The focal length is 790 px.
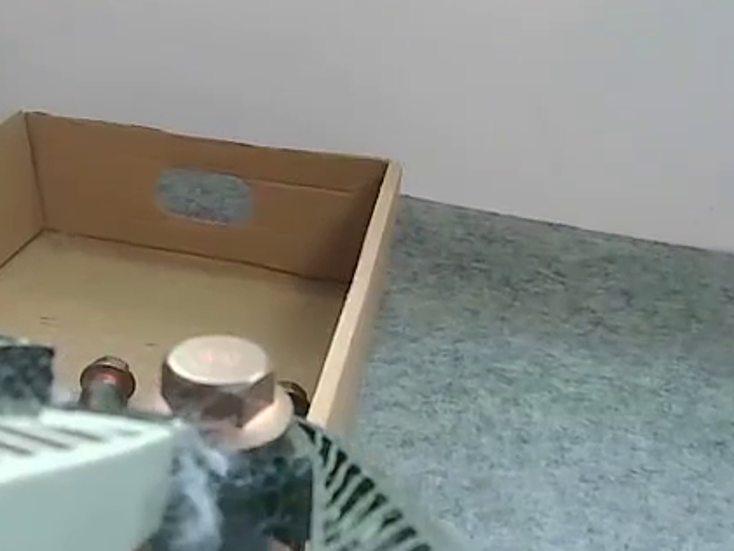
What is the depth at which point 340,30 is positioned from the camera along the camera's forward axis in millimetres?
425

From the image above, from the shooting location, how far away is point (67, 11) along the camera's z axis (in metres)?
0.450

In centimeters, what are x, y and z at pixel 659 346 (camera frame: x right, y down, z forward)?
(12.9, 3.1, 36.8)

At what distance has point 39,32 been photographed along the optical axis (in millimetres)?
460

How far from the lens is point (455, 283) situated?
399mm

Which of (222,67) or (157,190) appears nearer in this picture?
(157,190)

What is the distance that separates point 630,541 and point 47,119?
306 millimetres

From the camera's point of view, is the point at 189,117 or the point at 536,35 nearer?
the point at 536,35

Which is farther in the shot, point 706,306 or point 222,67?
point 222,67

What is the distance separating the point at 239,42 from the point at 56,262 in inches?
6.28

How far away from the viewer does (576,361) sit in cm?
35.3

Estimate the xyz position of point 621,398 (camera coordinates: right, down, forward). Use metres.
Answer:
(0.102, 0.050, 0.335)

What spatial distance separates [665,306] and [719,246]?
0.071 metres

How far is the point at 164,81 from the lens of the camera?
0.460m

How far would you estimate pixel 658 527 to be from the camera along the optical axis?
0.917 ft

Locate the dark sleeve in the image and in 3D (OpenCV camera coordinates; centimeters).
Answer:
[232, 520], at (-1.8, 3.4, 10.7)

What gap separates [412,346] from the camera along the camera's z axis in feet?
1.157

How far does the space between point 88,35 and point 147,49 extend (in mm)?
38
